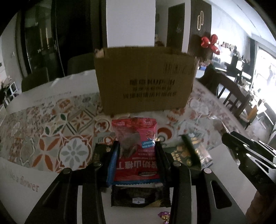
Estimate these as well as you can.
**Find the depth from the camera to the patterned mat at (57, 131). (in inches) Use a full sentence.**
The z-distance from the camera to the patterned mat at (57, 131) is 8.8 in.

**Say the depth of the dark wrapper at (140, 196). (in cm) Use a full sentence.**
The dark wrapper at (140, 196) is at a depth of 12.6 cm.

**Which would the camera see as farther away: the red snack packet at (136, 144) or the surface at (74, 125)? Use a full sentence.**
Looking at the red snack packet at (136, 144) and the surface at (74, 125), the one further back is the surface at (74, 125).

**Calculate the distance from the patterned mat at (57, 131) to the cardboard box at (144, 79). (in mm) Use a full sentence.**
A string stretched from the patterned mat at (57, 131) to the cardboard box at (144, 79) would measure 257 mm.

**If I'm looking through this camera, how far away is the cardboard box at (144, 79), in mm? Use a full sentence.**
In this image, the depth of the cardboard box at (144, 79) is roughly 208 mm.

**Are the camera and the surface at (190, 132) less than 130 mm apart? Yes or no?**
no

